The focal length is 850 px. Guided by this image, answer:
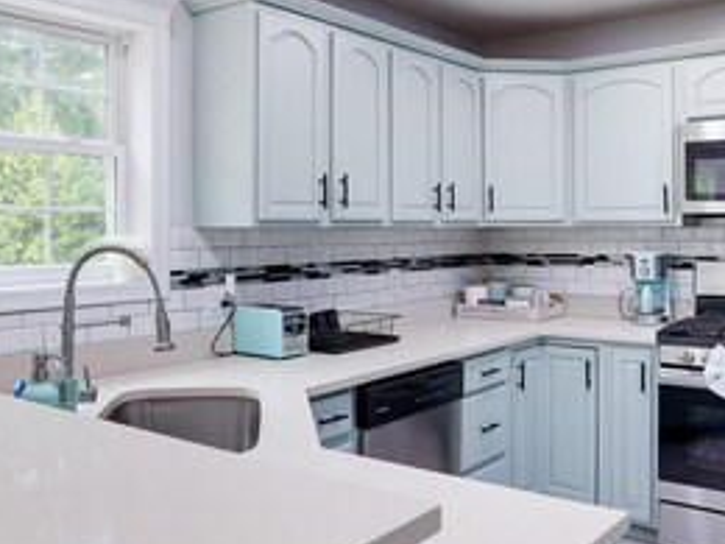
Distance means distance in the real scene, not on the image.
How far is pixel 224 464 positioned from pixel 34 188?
196 centimetres

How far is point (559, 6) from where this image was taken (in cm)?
411

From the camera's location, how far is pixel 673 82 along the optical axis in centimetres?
387

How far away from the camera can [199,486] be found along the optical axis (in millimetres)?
977

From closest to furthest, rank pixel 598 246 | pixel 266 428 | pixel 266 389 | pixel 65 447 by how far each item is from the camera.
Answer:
pixel 65 447 → pixel 266 428 → pixel 266 389 → pixel 598 246

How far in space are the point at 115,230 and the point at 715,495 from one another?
2539 mm

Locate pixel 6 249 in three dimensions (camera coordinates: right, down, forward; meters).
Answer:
(-1.10, -0.07, 2.67)

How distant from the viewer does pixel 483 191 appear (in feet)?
13.9

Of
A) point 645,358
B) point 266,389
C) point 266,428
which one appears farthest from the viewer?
point 645,358

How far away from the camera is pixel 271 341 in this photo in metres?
3.05

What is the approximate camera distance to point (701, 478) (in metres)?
3.43

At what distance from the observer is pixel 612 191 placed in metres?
4.05

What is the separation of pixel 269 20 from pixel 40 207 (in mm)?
1003

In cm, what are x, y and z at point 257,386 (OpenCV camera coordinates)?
(-32, 35, 258)

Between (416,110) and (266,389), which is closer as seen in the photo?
(266,389)

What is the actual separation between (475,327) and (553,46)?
1616 millimetres

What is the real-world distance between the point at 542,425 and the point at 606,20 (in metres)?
2.06

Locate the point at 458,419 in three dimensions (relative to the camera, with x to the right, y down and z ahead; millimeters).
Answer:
(382, 586, 3344)

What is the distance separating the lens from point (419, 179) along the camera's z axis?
150 inches

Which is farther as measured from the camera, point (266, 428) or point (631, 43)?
point (631, 43)

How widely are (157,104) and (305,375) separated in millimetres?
1068

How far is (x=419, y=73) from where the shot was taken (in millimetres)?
3793

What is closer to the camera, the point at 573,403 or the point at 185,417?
the point at 185,417
